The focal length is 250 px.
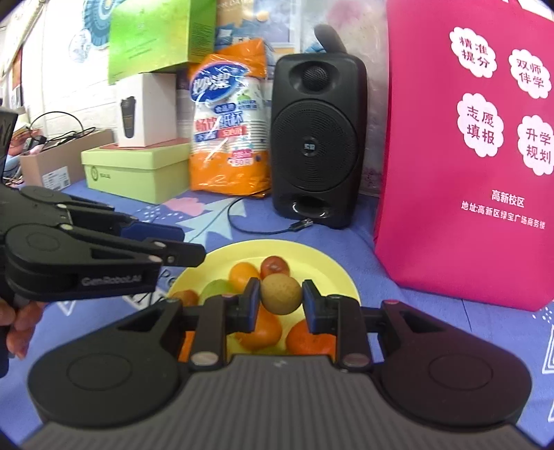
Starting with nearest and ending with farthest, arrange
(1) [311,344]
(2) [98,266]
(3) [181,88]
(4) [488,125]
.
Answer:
1. (2) [98,266]
2. (1) [311,344]
3. (4) [488,125]
4. (3) [181,88]

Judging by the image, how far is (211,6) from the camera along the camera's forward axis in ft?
1.099

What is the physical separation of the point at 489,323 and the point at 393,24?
1.121ft

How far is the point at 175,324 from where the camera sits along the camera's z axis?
77mm

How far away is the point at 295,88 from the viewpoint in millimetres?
291

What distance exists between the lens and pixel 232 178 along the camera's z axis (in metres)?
0.411

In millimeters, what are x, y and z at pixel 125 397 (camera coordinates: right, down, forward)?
(-32, 36, 36)

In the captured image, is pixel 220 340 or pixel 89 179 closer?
pixel 220 340

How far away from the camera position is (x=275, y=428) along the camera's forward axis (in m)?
0.035

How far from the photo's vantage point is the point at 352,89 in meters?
0.263

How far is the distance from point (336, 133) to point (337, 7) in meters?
0.243

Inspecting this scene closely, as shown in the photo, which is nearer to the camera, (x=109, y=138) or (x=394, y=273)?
(x=394, y=273)

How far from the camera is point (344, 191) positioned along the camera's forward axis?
320 mm

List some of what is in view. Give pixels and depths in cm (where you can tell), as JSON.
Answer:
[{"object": "yellow plate", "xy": [332, 273], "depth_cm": 25.7}, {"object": "pink bag", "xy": [474, 155], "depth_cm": 20.3}, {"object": "blue-clothed counter", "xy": [429, 312]}, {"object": "speaker", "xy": [317, 145], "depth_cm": 30.6}, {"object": "small round brown fruit", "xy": [280, 294], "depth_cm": 12.4}]

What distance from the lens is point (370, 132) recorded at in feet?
1.274

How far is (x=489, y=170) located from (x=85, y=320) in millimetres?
459

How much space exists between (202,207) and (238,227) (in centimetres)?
9.6

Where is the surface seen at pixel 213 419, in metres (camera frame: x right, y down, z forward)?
(-0.012, 0.036, 0.036)
